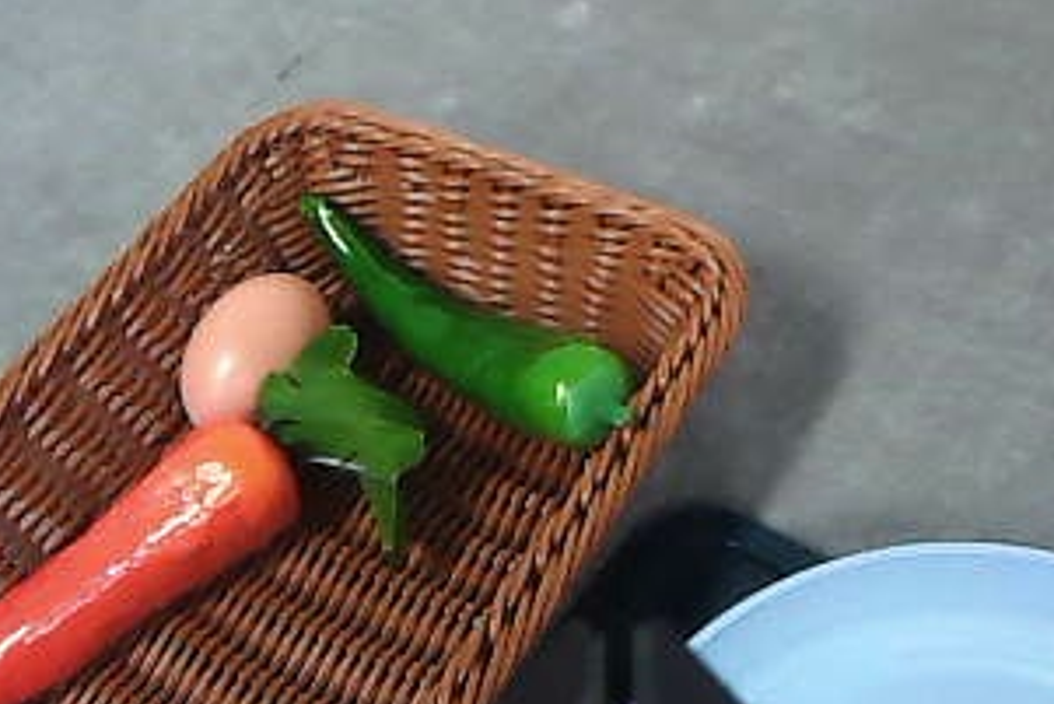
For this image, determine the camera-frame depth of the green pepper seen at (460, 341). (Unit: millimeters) About 483 millimeters.
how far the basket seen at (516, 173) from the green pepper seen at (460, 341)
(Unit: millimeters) About 59 millimeters.
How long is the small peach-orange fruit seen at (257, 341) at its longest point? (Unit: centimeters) About 5.5 centimeters.
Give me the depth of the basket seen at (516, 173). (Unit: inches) About 19.8 inches.
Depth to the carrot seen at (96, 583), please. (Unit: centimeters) About 44.8 centimeters.
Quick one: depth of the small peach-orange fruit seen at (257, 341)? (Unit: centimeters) About 48.4 centimeters.
